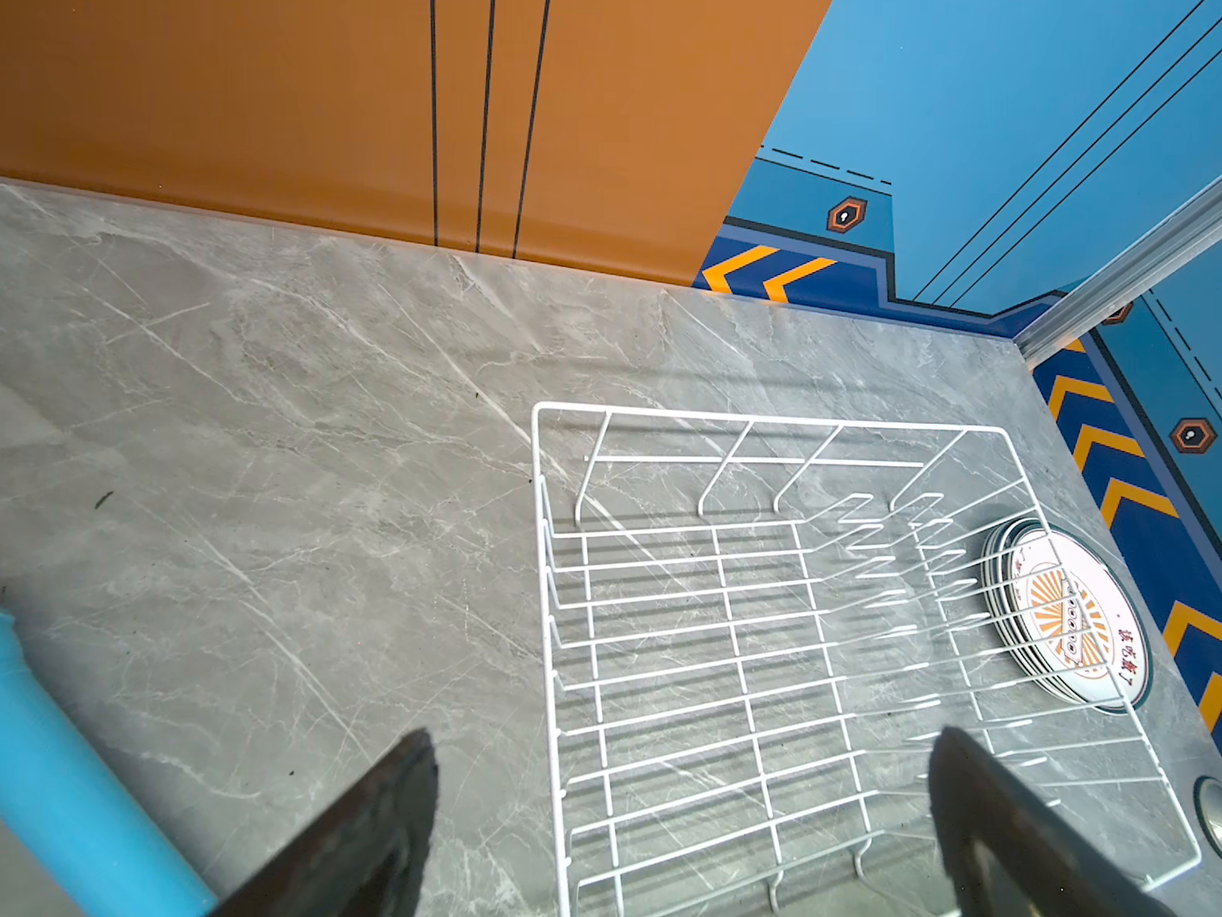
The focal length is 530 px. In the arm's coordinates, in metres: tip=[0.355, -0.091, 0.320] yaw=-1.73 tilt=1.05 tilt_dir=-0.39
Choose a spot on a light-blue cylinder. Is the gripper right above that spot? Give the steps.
Light-blue cylinder: pixel (51, 768)
Where the gripper would land: (502, 791)
Gap right in the image ≈ -0.208 m
Gap up in the image ≈ 0.010 m
Image right, in the arm's axes = (cos(yaw), sin(yaw)) = (cos(-1.73), sin(-1.73)) = (-0.159, -0.987)
Image up, in the arm's axes = (-sin(yaw), cos(yaw)) = (0.987, -0.159)
Move = gap right · image right + gap up · image up = -0.208 · (-0.159, -0.987) + 0.010 · (0.987, -0.159) = (0.043, 0.204) m
Target = tip + move = (0.355, -0.091) + (0.043, 0.204) = (0.398, 0.113) m
Distance to move = √(0.043² + 0.204²) = 0.208 m
Lined up (within 0.02 m)? 0.208 ≥ 0.02, so no
